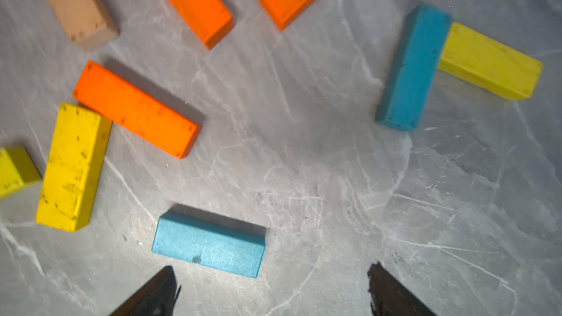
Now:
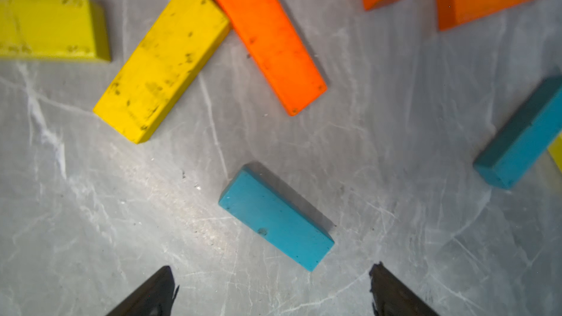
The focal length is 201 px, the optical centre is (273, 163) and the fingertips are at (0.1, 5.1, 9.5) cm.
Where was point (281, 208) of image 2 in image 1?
[203, 235]
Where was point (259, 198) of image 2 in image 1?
[182, 234]
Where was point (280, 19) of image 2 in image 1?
[136, 95]
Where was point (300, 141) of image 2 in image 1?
[204, 172]
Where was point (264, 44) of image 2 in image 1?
[132, 118]
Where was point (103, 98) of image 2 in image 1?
[39, 210]
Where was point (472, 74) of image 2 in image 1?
[331, 47]
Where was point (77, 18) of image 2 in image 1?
[2, 164]
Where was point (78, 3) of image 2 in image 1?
out of view
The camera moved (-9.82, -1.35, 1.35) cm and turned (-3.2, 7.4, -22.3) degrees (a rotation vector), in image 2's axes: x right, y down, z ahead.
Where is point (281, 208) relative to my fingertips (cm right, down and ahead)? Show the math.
Match in image 1: (203, 235)
Lens distortion: small
With the camera's turn undone = (203, 235) rotated by (3.2, -7.4, 22.3) degrees = (153, 189)
Disparity in x = 153 - 281 = -128 px
Pixels from centre = 153 - 273 = -120 px
Depth = (focal length · move right - pixels from centre · move ahead) / disparity = (201 · (-9.82) - (-120) · 1.35) / (-128) = (-1973.82 - (-162)) / (-128) = -1811.82 / (-128) = 14.2 cm
Right of the camera ≈ 0.6 cm
Down from the camera ≈ 3.0 cm
Offset = (right, down, depth) - fingertips = (0.6, 3.0, 14.2) - (0.1, 5.1, 9.5) = (0.5, -2.1, 4.7) cm
Would closing now pinch that exact spot? no
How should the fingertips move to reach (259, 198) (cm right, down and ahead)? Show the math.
Match in image 1: (182, 234)
Lens distortion: small
With the camera's turn undone = (182, 234) rotated by (3.2, -7.4, 22.3) degrees = (131, 180)
Disparity in x = 131 - 259 = -128 px
Pixels from centre = 131 - 273 = -142 px
Depth = (focal length · move right - pixels from centre · move ahead) / disparity = (201 · (-9.82) - (-142) · 1.35) / (-128) = (-1973.82 - (-191.7)) / (-128) = -1782.12 / (-128) = 13.9 cm
Right of the camera = (x - centre x) · depth / focal length = (259 - 273) · 13.9 / 201 = -1.0 cm
Down from the camera = (y - centre y) · depth / focal length = (198 - 163) · 13.9 / 201 = 2.4 cm
Offset = (right, down, depth) - fingertips = (-1.0, 2.4, 13.9) - (0.1, 5.1, 9.5) = (-1.1, -2.7, 4.4) cm
Would closing now pinch that exact spot? no
